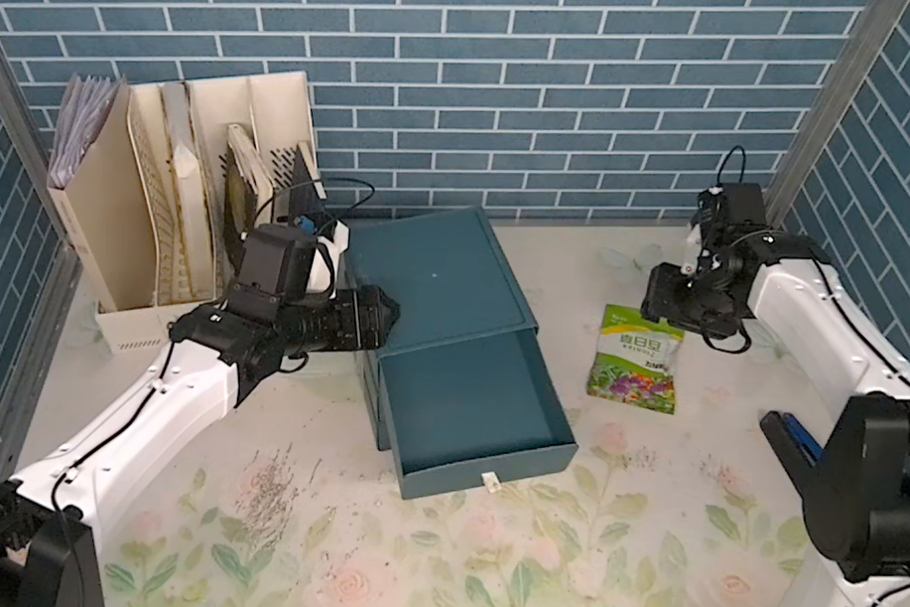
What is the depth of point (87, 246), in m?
0.913
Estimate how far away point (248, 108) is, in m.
1.075
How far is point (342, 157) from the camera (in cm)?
117.1
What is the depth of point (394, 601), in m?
0.849
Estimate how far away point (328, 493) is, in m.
0.935
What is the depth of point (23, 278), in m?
1.146
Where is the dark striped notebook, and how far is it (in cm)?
(288, 165), 117.5 cm
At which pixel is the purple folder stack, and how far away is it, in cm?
(88, 101), 95.6 cm
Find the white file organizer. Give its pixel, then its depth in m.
(148, 200), 1.041 m
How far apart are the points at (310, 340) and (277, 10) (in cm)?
50.4
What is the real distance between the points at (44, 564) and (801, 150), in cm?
116.8
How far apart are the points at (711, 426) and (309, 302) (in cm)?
60.5
